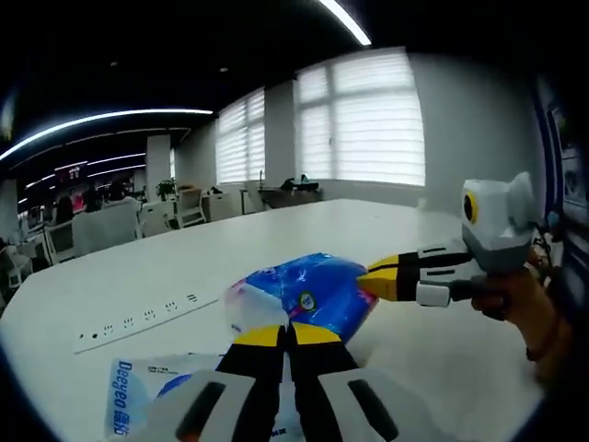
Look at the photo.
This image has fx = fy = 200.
### Is it more than 0.2 metres from the camera to the spot at x=421, y=296?
A. Yes B. No
B.

### What is the depth value of the spot at x=374, y=178?
A. 1.94 metres B. 3.55 metres
A.

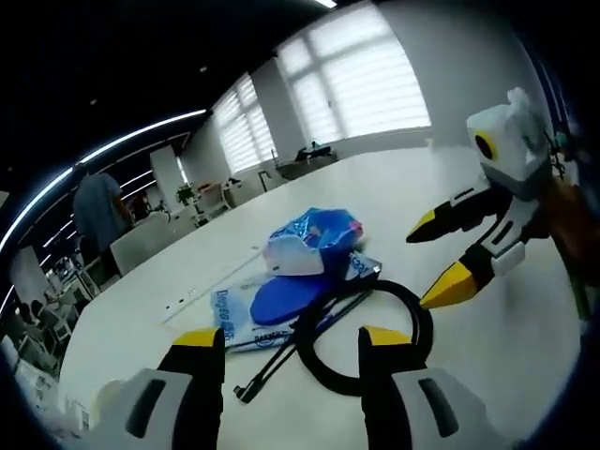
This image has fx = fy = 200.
### Is it more than 0.3 metres from the camera to the spot at x=201, y=283?
A. Yes B. No
A.

### What is the depth value of the spot at x=169, y=124?
A. 5.36 metres B. 3.20 metres
B.

